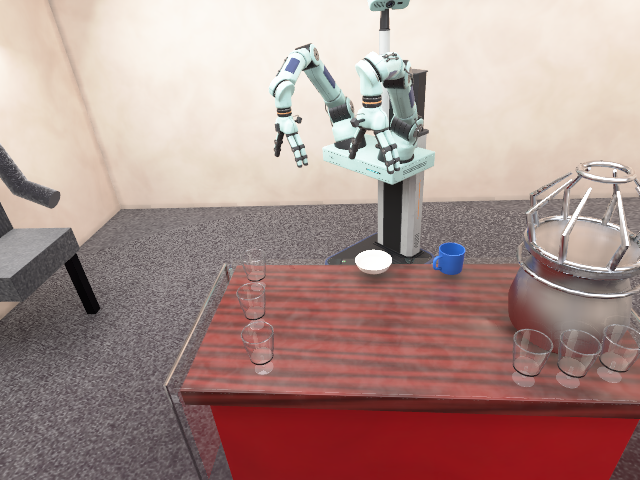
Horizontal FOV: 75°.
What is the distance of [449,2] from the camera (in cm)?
294.8

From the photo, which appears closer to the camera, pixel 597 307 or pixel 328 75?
pixel 597 307

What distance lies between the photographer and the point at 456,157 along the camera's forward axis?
3517 millimetres

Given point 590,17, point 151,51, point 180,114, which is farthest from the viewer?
point 180,114

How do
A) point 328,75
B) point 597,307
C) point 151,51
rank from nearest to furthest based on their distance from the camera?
point 597,307 < point 328,75 < point 151,51

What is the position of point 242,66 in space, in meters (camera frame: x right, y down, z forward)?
(-0.610, -1.365, 3.293)

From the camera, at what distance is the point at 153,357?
7.674 feet

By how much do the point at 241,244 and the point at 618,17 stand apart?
3.16 metres

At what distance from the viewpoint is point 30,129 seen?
2989 millimetres

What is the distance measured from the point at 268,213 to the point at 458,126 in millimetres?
1767

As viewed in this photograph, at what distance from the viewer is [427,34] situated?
3063 mm

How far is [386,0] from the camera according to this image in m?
1.79

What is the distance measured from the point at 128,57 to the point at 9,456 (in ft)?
9.29

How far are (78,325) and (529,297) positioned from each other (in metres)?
2.58

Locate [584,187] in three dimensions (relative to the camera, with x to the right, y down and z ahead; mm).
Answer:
(2245, -446, 3553)

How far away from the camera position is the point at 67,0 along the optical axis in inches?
124.37

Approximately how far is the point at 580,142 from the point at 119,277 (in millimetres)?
3723

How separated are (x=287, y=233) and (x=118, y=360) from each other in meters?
1.57

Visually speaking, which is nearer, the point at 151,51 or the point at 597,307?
the point at 597,307

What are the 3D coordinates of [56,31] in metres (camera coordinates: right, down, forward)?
(-2.049, -1.621, 3.254)

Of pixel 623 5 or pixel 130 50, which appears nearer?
pixel 623 5

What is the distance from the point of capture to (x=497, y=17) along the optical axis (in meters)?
2.97

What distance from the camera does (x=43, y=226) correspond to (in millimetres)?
3097
